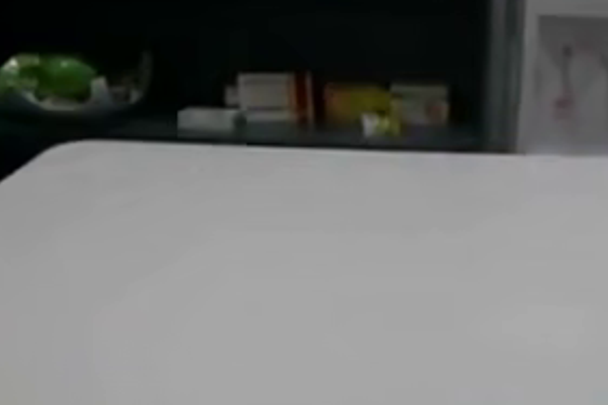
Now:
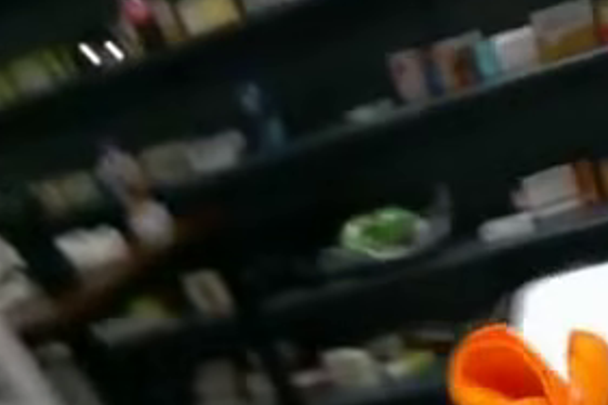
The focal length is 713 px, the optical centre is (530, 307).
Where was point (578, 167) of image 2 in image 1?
[301, 81]
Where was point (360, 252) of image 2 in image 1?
[15, 92]
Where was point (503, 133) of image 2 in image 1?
[227, 18]
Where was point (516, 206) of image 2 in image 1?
[226, 102]
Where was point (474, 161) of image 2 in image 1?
[188, 38]
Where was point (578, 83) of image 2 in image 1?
out of view
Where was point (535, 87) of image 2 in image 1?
out of view
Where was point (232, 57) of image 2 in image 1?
out of view
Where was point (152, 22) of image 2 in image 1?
out of view
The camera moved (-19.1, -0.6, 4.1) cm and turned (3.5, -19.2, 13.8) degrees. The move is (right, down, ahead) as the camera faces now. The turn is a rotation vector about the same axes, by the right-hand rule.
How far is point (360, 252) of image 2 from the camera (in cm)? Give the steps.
Same point in image 1: (15, 92)
Lens distortion: too large to triangulate
Depth by eye ≈ 181.0 cm
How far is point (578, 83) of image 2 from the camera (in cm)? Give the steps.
Same point in image 1: out of view, so can't triangulate
Depth by eye ≈ 184.7 cm
